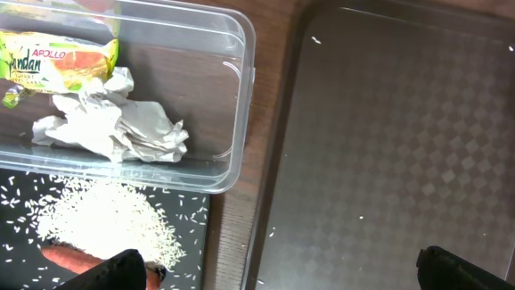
Up/down to aim the jaws at the snack wrapper located at [50, 62] (camera frame) = up
tool tip to the sausage located at [74, 260] (cm) = 32
lateral correction for the snack wrapper located at [50, 62] = left
the snack wrapper located at [50, 62] ahead of fingertips along the approach axis (cm) = 22
